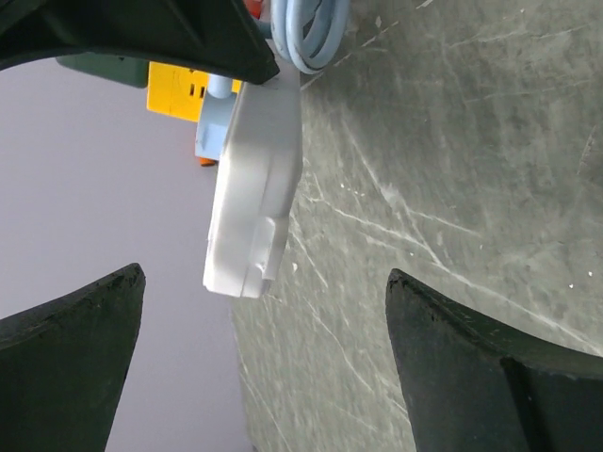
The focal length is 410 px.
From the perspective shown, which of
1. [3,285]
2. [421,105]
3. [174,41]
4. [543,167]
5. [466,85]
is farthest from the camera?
[3,285]

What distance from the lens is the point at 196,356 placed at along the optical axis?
0.677 m

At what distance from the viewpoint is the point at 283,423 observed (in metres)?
0.541

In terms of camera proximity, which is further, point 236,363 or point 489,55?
point 236,363

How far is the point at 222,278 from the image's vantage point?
17.9 cm

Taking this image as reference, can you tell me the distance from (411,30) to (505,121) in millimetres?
93

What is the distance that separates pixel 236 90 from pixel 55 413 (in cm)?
16.3

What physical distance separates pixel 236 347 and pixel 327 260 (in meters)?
0.379

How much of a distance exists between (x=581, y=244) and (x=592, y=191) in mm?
24

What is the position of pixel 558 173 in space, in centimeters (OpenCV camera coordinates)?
(11.8, -2.4, 19.3)

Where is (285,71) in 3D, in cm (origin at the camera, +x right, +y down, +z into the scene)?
(-0.8, -7.9, 20.6)

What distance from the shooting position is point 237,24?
6.74 inches

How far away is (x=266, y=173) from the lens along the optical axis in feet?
0.506

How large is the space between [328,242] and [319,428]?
0.712 feet

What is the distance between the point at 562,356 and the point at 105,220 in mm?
643

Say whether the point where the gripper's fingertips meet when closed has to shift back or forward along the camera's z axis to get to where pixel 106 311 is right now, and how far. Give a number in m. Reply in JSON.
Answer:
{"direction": "back", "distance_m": 0.036}

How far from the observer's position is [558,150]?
192 mm

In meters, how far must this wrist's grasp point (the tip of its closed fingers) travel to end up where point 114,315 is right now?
0.053

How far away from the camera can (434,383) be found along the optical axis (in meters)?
0.103

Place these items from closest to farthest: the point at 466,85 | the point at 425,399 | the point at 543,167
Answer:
the point at 425,399, the point at 543,167, the point at 466,85

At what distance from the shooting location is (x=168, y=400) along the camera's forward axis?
655 millimetres

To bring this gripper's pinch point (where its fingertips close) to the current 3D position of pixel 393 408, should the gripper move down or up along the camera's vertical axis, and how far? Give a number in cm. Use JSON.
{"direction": "down", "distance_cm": 12.6}

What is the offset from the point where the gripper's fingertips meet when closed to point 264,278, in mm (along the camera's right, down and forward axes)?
(-3, 5, 30)

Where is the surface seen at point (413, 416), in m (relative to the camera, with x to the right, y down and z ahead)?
(0.033, 0.056, 0.120)

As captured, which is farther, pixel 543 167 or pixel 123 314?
pixel 543 167

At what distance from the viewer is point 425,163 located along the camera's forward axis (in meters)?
0.266

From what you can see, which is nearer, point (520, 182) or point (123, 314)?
point (123, 314)
